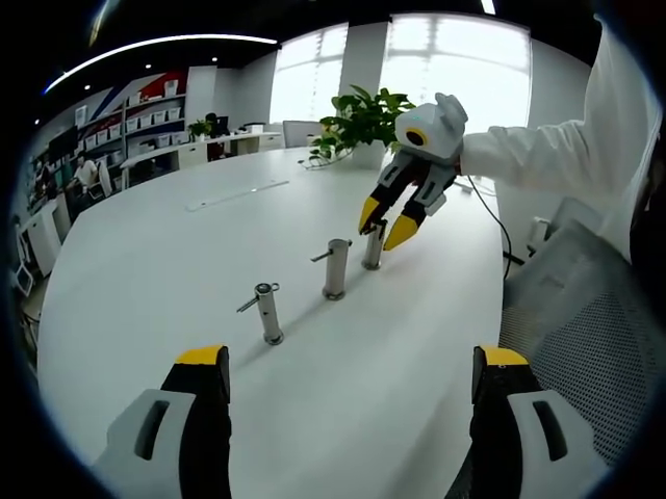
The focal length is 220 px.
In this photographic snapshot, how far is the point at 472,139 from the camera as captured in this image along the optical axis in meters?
0.229

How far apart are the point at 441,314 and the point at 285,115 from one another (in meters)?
4.199

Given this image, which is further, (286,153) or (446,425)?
(286,153)

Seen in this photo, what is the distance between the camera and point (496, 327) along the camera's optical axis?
0.713ft

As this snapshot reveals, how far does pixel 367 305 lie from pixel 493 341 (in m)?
0.158

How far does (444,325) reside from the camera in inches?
8.62

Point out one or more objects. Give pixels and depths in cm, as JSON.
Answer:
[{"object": "potted plant", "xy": [359, 116], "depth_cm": 74.3}]

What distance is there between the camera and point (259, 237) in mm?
325

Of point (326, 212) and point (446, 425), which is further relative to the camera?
point (326, 212)

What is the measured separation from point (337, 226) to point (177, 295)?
28.0 cm

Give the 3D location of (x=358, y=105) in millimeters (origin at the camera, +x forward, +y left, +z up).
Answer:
(739, -43, 596)

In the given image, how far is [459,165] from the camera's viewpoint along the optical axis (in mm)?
247

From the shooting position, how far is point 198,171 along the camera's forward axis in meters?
0.695

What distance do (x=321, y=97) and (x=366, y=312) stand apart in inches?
140.72

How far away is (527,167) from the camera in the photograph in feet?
0.693

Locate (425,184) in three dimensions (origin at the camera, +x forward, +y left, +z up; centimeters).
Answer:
(24.5, -9.3, 8.4)

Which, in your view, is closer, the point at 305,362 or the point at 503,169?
the point at 305,362

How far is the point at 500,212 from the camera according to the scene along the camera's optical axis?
1.968 meters
